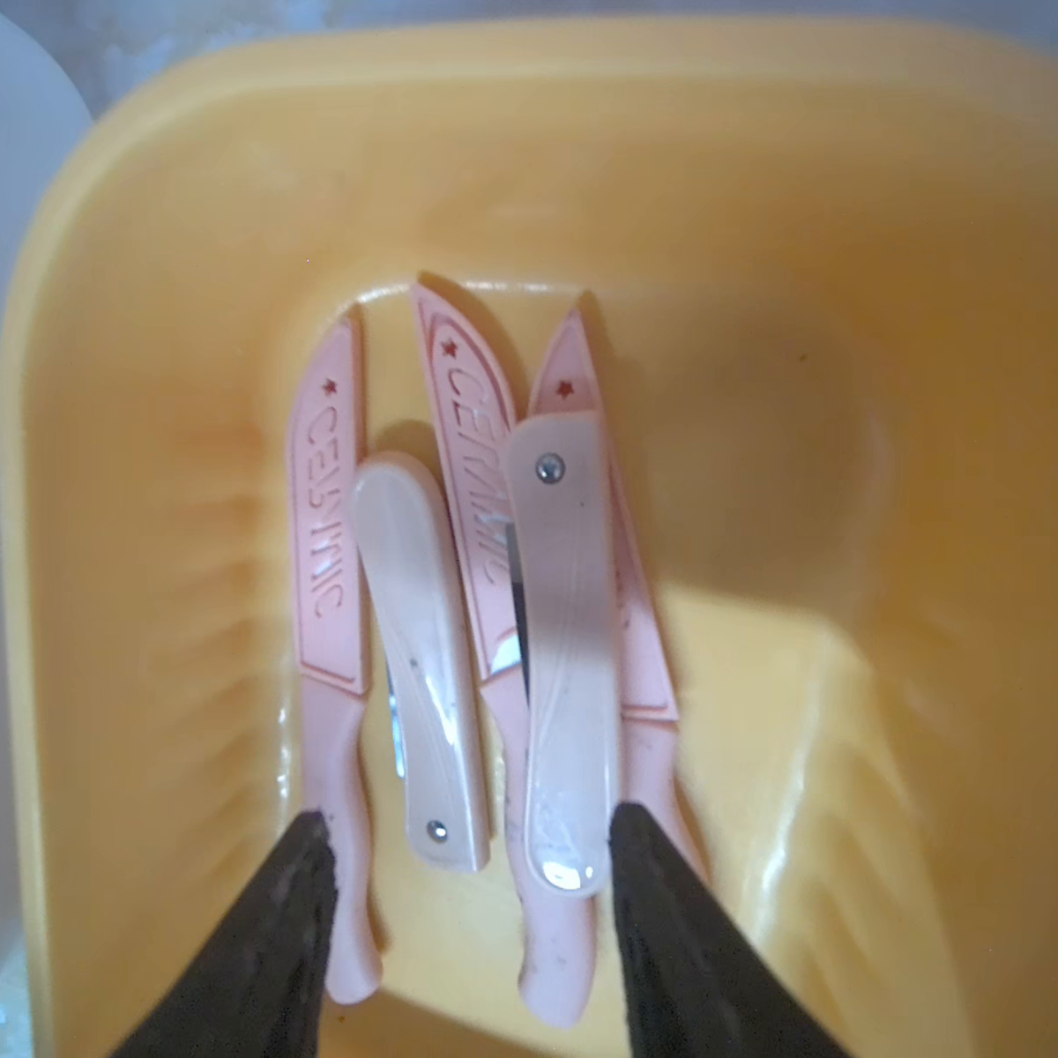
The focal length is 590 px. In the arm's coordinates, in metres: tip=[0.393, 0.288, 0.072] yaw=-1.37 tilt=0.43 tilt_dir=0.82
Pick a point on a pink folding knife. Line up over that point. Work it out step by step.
Pink folding knife: pixel (562, 640)
Spot straight below the gripper: (520, 716)
Gap right in the picture ≈ 0.011 m
Gap up in the picture ≈ 0.019 m
Picture right, in the arm's axes = (cos(yaw), sin(yaw)) = (cos(-1.37), sin(-1.37)) = (0.199, -0.980)
Picture up, in the arm's axes = (-sin(yaw), cos(yaw)) = (0.980, 0.199)
Move = gap right × picture right + gap up × picture up = 0.011 × (0.199, -0.980) + 0.019 × (0.980, 0.199) = (0.021, -0.007) m
Target = tip + move = (0.393, 0.288) + (0.021, -0.007) = (0.414, 0.281) m
Distance to move = √(0.021² + (-0.007)²) = 0.022 m
Lined up before the move (within 0.02 m)? 0.022 ≥ 0.02, so no
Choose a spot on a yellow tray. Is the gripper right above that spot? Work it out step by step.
Yellow tray: pixel (709, 93)
Spot straight below the gripper: (520, 716)
Gap right in the picture ≈ 0.032 m
Gap up in the picture ≈ 0.103 m
Picture right, in the arm's axes = (cos(yaw), sin(yaw)) = (cos(-1.37), sin(-1.37)) = (0.199, -0.980)
Picture up, in the arm's axes = (-sin(yaw), cos(yaw)) = (0.980, 0.199)
Move = gap right × picture right + gap up × picture up = 0.032 × (0.199, -0.980) + 0.103 × (0.980, 0.199) = (0.107, -0.011) m
Target = tip + move = (0.393, 0.288) + (0.107, -0.011) = (0.500, 0.277) m
Distance to move = √(0.107² + (-0.011)²) = 0.108 m
Lined up (within 0.02 m)? 0.108 ≥ 0.02, so no
